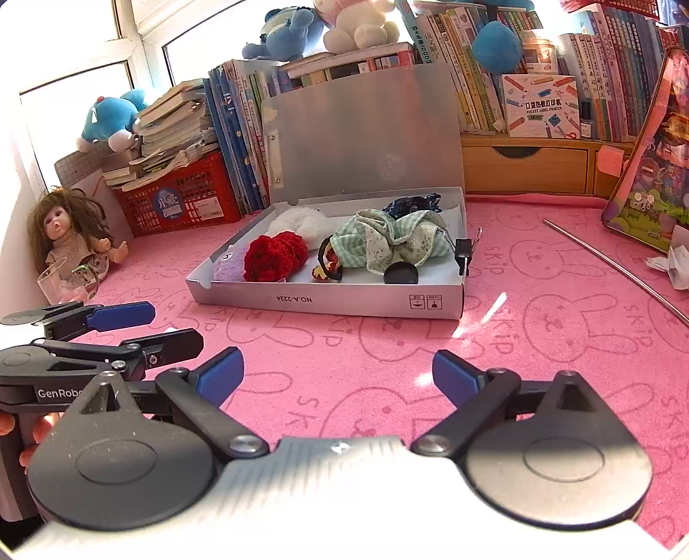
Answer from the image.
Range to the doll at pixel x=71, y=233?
Depth: 19.0 in.
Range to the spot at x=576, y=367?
Depth: 7.0 in.
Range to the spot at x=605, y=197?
Depth: 13.8 in.
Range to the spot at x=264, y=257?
Depth: 12.4 in.
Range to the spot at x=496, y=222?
Depth: 14.8 in.
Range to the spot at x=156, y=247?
Depth: 23.6 in.
